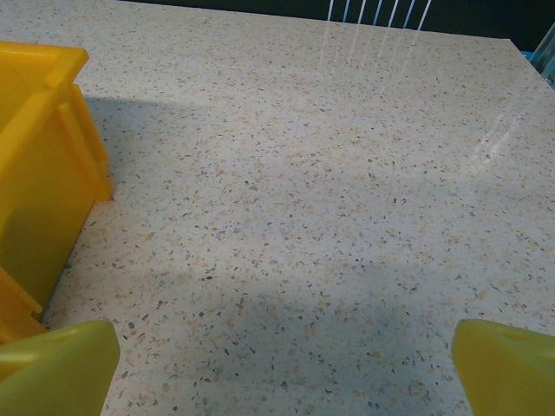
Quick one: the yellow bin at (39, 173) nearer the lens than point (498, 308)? yes
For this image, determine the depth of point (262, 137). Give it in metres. That's 0.257 metres.
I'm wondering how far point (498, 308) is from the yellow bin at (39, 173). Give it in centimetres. Around 23.7 centimetres.
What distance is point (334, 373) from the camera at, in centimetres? The camera is 15.6 centimetres from point (334, 373).
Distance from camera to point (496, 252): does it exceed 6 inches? yes
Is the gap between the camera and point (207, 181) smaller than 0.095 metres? no
